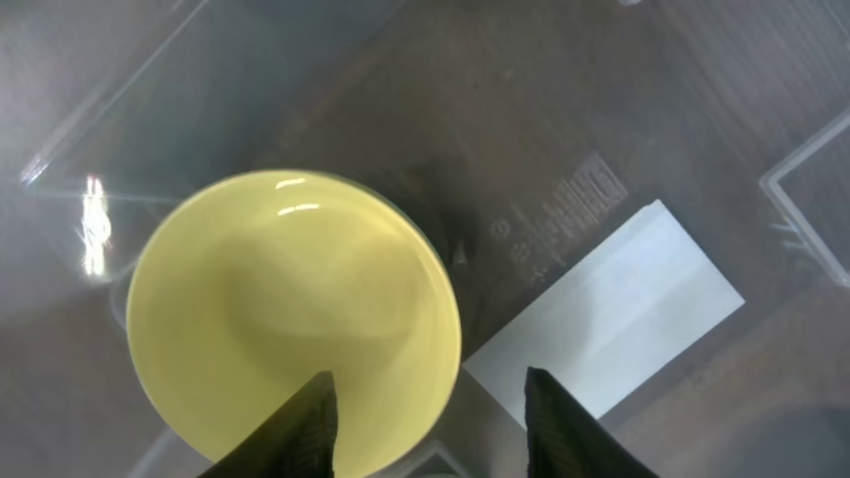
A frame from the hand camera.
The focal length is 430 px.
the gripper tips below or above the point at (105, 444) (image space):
above
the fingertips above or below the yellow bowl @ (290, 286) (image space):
below
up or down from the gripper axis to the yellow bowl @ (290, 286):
down
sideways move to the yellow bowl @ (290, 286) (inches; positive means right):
-2.4
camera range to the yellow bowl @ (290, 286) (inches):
7.7
